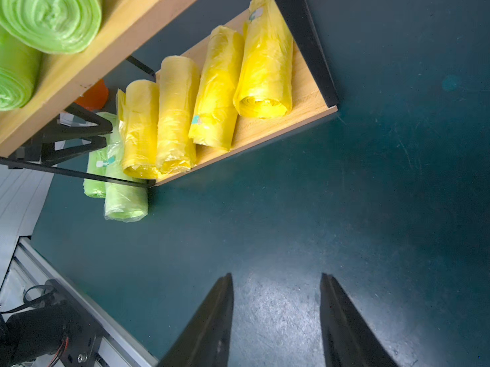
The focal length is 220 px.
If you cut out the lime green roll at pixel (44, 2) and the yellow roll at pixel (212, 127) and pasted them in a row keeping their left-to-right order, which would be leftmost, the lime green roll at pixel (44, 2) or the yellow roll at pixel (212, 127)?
the lime green roll
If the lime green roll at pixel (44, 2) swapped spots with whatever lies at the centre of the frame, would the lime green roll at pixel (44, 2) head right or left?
right
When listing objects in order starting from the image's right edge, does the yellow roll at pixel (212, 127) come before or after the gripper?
after
